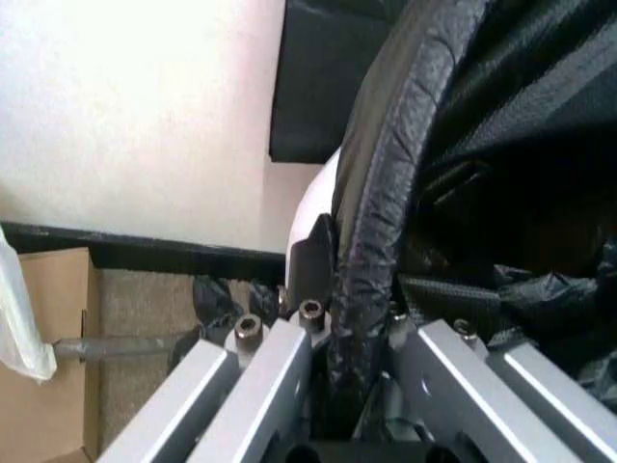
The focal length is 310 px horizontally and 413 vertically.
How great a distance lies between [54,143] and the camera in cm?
32.9

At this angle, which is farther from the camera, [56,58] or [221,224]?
[221,224]

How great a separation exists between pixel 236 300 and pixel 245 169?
16.8 cm

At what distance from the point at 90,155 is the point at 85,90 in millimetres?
64

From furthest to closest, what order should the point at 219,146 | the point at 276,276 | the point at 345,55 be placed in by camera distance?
1. the point at 276,276
2. the point at 219,146
3. the point at 345,55

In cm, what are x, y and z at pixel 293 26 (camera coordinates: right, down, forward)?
(-1.1, -13.3, 26.8)

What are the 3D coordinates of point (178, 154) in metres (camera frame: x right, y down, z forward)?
(-0.147, -0.068, 0.360)

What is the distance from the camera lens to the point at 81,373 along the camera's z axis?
0.325 m

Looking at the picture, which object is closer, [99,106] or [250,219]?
[99,106]

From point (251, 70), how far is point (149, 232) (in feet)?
0.758

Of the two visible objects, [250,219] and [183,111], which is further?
[250,219]

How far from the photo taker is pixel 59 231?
406 millimetres

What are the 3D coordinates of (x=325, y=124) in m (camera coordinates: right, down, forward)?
(0.019, -0.081, 0.311)

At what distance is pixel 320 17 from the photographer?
26.4 cm

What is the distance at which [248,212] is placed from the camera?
0.426m

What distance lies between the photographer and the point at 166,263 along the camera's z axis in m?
0.460

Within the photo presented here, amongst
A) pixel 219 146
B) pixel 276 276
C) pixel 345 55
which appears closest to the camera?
pixel 345 55

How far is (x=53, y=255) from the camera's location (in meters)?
0.383

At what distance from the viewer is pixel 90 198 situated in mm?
384

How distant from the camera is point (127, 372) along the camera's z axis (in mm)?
385

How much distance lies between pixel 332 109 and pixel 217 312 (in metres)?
0.281

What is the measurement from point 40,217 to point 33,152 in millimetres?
88

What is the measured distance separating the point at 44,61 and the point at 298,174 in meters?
0.263
